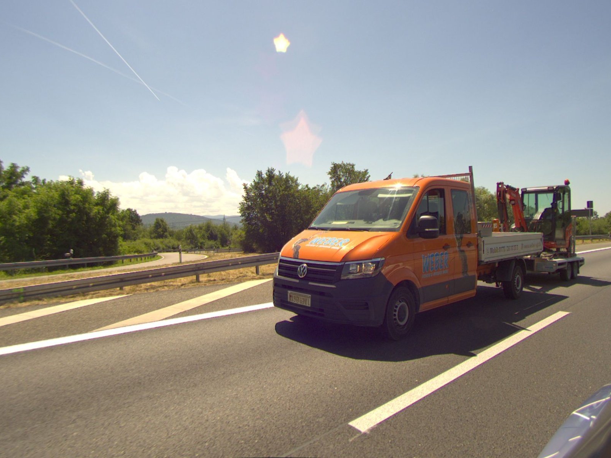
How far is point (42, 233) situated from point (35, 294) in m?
20.9

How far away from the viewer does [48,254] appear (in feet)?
80.7

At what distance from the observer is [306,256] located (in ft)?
19.5

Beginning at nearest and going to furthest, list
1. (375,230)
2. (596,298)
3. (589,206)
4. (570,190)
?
(375,230), (596,298), (570,190), (589,206)

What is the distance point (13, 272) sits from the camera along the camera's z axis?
727 inches

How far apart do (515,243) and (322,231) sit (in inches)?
167

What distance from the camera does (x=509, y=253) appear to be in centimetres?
759

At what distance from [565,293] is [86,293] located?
10.4 metres

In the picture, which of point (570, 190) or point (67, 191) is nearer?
point (570, 190)

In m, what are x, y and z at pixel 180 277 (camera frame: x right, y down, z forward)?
(-3.50, 1.30, 10.45)

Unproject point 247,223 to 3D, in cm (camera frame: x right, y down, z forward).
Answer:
(-580, -53, 3755)

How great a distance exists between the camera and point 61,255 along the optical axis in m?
24.7

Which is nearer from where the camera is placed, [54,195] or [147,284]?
[147,284]

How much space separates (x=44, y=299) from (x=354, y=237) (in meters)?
6.33

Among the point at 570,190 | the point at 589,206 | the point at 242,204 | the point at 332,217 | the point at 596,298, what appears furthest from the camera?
the point at 589,206

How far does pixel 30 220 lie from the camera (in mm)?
22781

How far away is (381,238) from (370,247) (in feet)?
0.81

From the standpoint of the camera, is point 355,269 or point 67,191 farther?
point 67,191

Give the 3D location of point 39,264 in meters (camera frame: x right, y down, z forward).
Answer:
(-14.42, 1.85, 19.68)

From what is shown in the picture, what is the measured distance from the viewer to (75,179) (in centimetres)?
2935

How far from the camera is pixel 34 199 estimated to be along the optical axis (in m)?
25.3

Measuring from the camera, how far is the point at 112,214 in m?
30.9

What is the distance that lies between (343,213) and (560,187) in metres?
8.28
